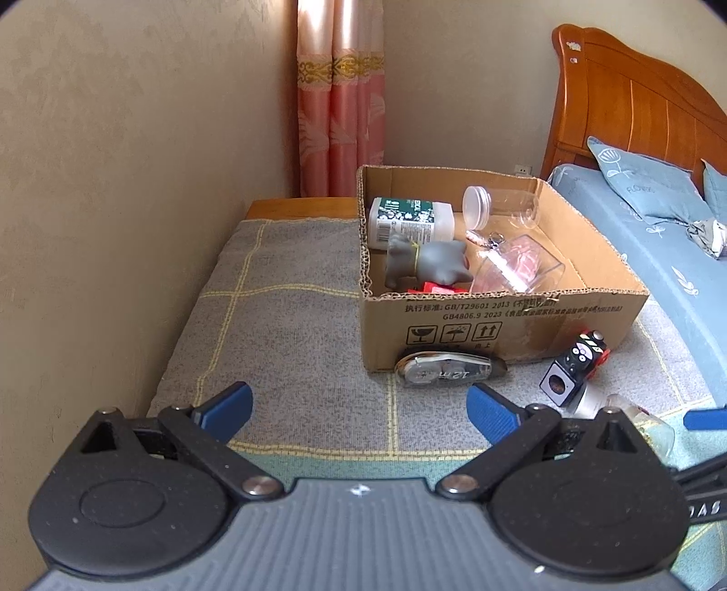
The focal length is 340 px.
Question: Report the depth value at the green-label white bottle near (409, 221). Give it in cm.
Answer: 31.0

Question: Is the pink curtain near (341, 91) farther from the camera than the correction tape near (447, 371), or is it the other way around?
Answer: pink curtain

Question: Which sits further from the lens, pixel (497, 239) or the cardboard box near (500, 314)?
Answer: pixel (497, 239)

